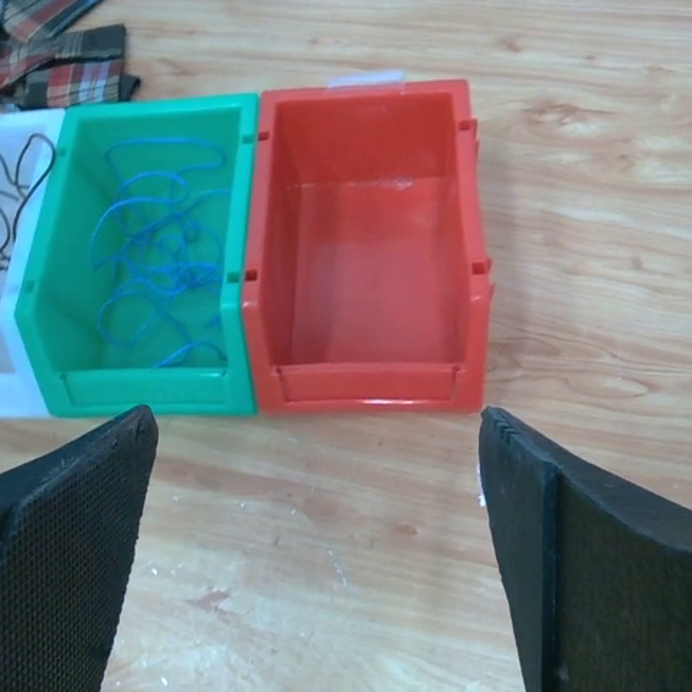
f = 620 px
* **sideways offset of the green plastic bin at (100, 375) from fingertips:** Left: 13 cm
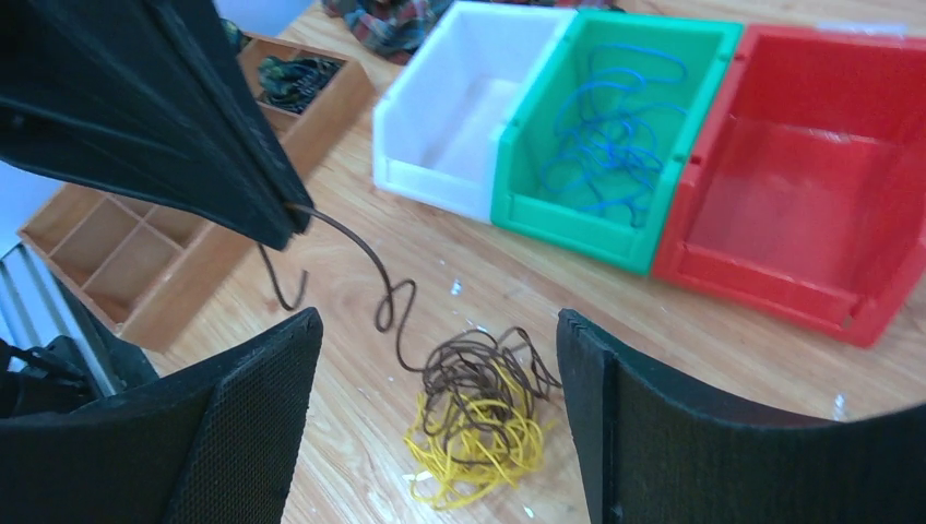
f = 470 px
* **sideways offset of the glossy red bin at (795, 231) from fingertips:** Right: 24 cm
